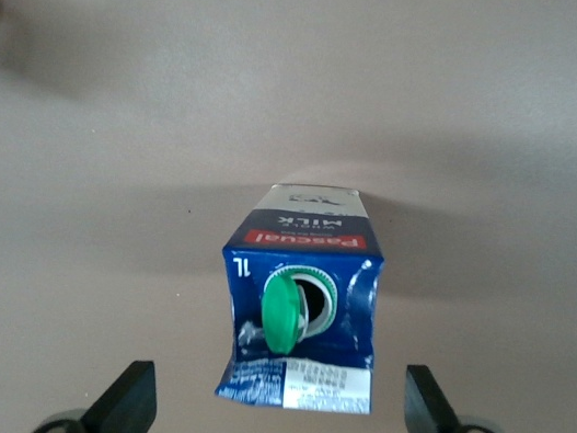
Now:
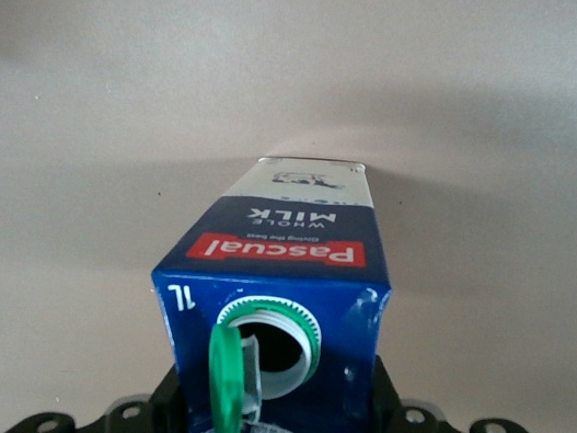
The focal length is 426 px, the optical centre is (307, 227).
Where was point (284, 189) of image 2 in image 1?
[299, 205]
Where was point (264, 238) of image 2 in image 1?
[293, 234]
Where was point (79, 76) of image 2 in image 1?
[129, 114]
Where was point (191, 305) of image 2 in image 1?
[247, 273]
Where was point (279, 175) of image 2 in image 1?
[294, 196]
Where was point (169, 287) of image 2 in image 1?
[234, 260]
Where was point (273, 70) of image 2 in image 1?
[287, 113]
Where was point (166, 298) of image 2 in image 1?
[231, 267]
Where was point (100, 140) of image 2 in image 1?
[142, 166]
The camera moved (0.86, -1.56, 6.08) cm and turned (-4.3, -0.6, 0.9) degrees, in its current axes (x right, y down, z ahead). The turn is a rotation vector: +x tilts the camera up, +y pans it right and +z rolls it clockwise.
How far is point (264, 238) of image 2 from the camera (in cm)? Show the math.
In image 1: (293, 234)
Lens distortion: small
With the camera's turn undone = (293, 234) rotated by (4.3, 0.6, -0.9) degrees = (297, 202)
Parallax in y = 202 - 238 = -36 px
Pixels from centre = 202 - 227 = -25 px
Depth = (focal length * move down - pixels from centre * move ahead) / parallax = (426 * (-1.56) - (-25) * 6.08) / (-36) = (-664.56 - (-152)) / (-36) = -512.56 / (-36) = 14.2 cm
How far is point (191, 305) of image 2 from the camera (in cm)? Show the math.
In image 1: (247, 273)
Lens distortion: small
With the camera's turn undone = (247, 273) rotated by (4.3, 0.6, -0.9) degrees = (252, 242)
Parallax in y = 242 - 305 = -63 px
Pixels from centre = 242 - 227 = 15 px
Depth = (focal length * move down - pixels from centre * move ahead) / parallax = (426 * (-1.56) - 15 * 6.08) / (-63) = (-664.56 - 91.2) / (-63) = -755.76 / (-63) = 12.0 cm
